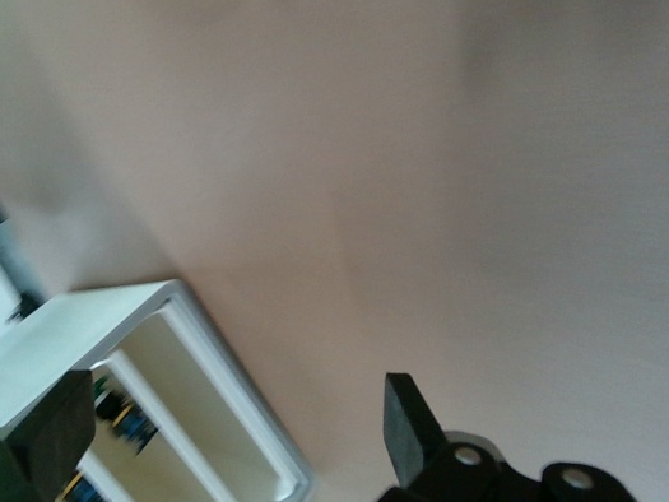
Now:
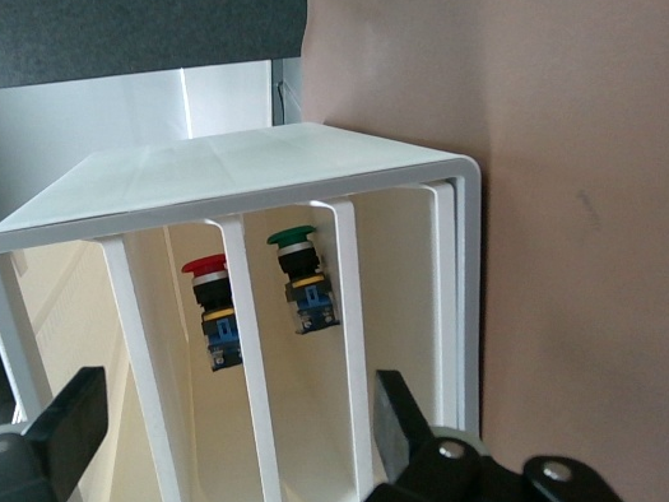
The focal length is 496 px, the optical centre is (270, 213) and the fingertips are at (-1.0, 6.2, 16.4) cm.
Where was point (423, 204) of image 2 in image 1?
[164, 321]
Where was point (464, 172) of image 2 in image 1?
[175, 289]
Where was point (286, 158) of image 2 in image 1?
[57, 345]
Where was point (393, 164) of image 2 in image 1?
[133, 308]
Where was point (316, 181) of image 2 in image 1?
[90, 350]
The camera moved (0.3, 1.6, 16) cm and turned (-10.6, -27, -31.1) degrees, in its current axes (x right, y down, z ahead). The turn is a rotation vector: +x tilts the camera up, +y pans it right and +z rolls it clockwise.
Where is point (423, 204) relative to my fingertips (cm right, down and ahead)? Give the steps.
In image 1: (164, 321)
Lens distortion: small
With the camera's turn undone = (164, 321) rotated by (10.6, 27, 31.1) degrees = (376, 224)
Shift in x = 376 - 423 = -47 px
Pixels from centre = 376 - 270 = 106 px
Depth = (focal length × move right - pixels from centre × move ahead) / shift = (496 × 0.3 - 106 × 16) / (-47) = (148.8 - 1696) / (-47) = -1547.2 / (-47) = 32.9 cm
Right of the camera = (x - centre x) × depth / focal length = (423 - 270) × 32.9 / 496 = 10.1 cm
Down from the camera = (y - centre y) × depth / focal length = (204 - 213) × 32.9 / 496 = -0.6 cm
Offset = (right, down, depth) - fingertips = (10.1, -0.6, 32.9) - (-1.0, 6.2, 16.4) = (11.1, -6.8, 16.5) cm
Is that point where the fingertips would close? no
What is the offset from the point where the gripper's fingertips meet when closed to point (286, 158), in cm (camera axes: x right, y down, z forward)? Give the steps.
In image 1: (57, 345)
Lens distortion: small
With the camera's turn undone = (57, 345) rotated by (10.6, 27, 31.1) degrees = (285, 190)
Shift in y = 190 - 158 = 32 px
Pixels from centre = 190 - 213 = -23 px
Depth = (focal length × move down - pixels from centre × move ahead) / shift = (496 × 1.6 - (-23) × 16) / 32 = (793.6 - (-368)) / 32 = 1161.6 / 32 = 36.3 cm
Right of the camera = (x - centre x) × depth / focal length = (286 - 270) × 36.3 / 496 = 1.2 cm
Down from the camera = (y - centre y) × depth / focal length = (158 - 213) × 36.3 / 496 = -4.0 cm
Offset = (right, down, depth) - fingertips = (1.2, -4.0, 36.3) - (-1.0, 6.2, 16.4) = (2.2, -10.2, 19.9) cm
Is that point where the fingertips would close? no
